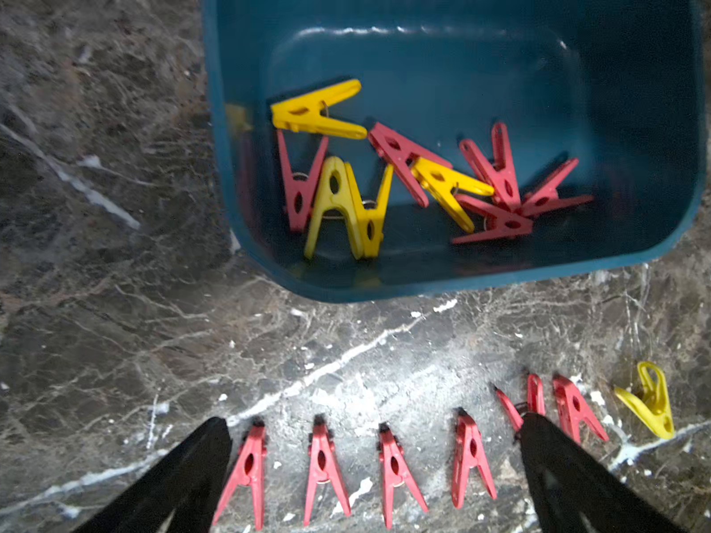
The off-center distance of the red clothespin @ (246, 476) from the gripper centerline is 7.3 centimetres to the left.
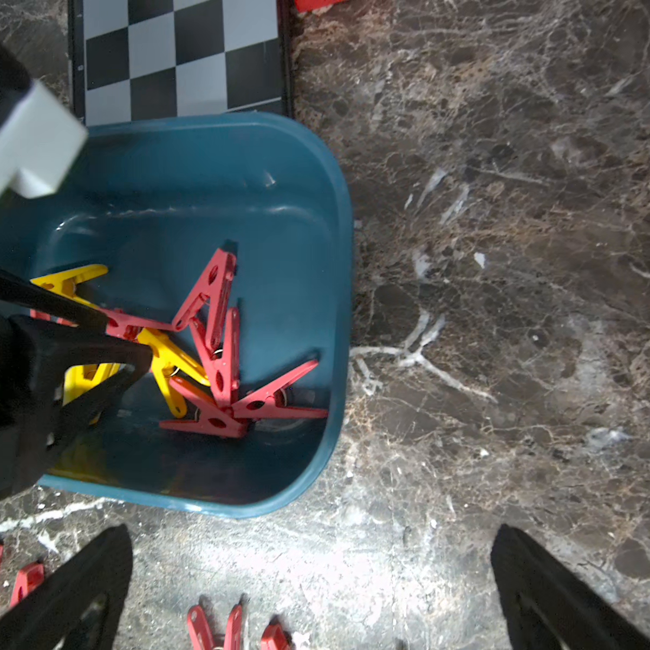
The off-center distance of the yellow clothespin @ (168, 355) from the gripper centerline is 8.8 centimetres to the left.
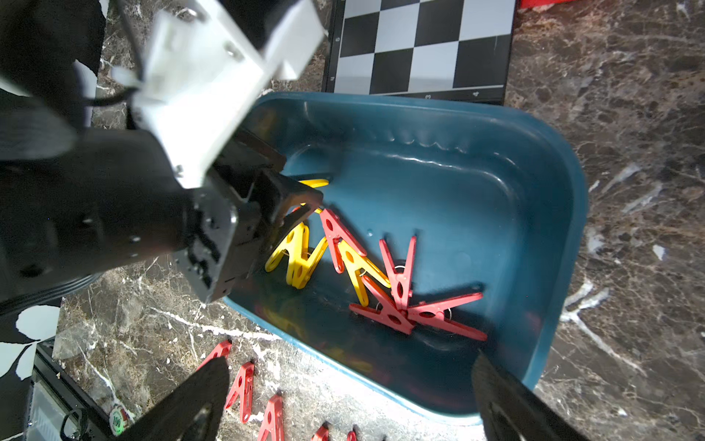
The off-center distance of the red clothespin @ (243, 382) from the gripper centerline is 11.2 centimetres to the left.
